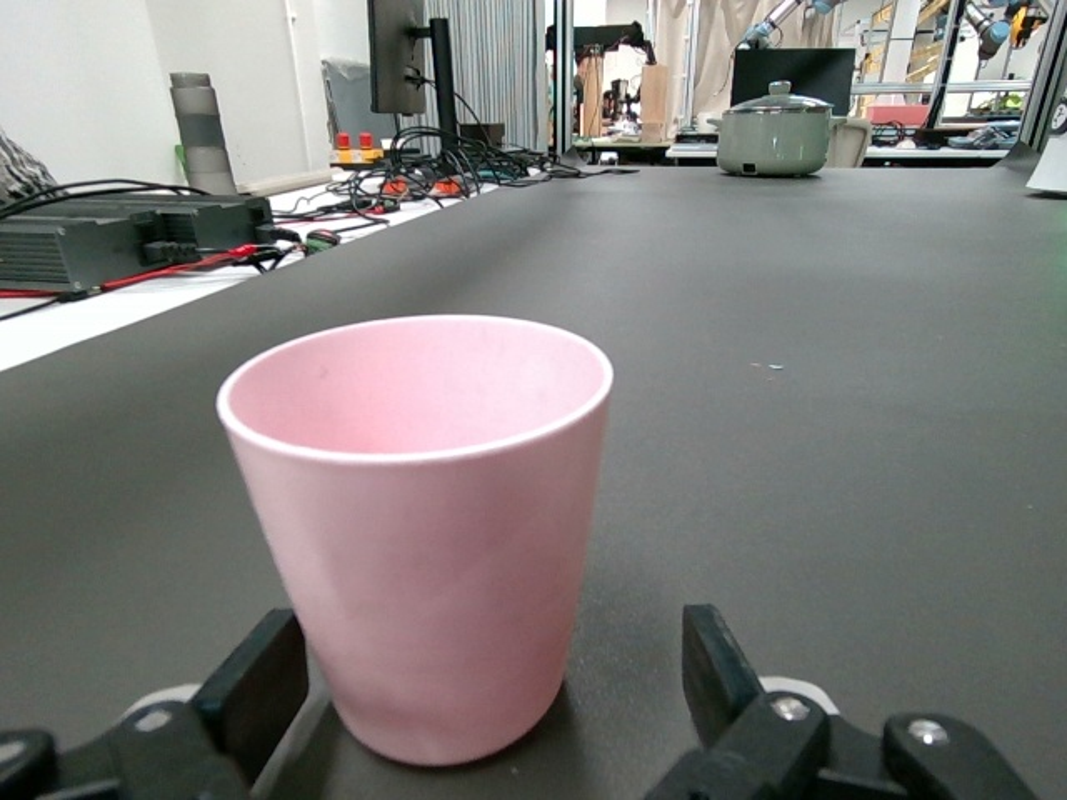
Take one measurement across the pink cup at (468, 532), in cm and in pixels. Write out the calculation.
Real span ~ 9.7 cm
Opposite edges: (388, 320), (540, 719)
Span in pixels = sqrt((540 - 388)**2 + (719 - 320)**2) = 427 px
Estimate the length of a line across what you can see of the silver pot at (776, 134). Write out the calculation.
Real span ~ 23.3 cm
Opposite edges: (721, 128), (831, 128)
Span in pixels = 831 - 721 = 110 px
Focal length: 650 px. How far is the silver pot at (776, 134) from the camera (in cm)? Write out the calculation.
Depth = focal length * real span / span in pixels = 650 * 23.3 / 110 = 137.7 cm
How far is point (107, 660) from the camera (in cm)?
16.7
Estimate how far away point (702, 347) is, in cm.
38.7
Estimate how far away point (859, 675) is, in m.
0.159
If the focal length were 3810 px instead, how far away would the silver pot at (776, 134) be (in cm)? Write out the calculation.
Depth = focal length * real span / span in pixels = 3810 * 23.3 / 110 = 807.0 cm
